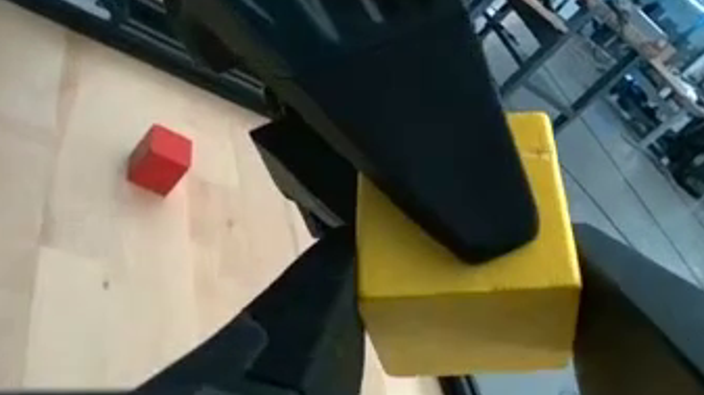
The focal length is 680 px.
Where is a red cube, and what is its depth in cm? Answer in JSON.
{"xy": [161, 155], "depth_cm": 43.3}
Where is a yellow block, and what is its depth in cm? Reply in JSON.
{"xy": [462, 318], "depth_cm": 9.2}
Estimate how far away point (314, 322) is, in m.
0.072
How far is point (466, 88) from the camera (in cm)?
9.6
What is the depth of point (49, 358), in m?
0.318
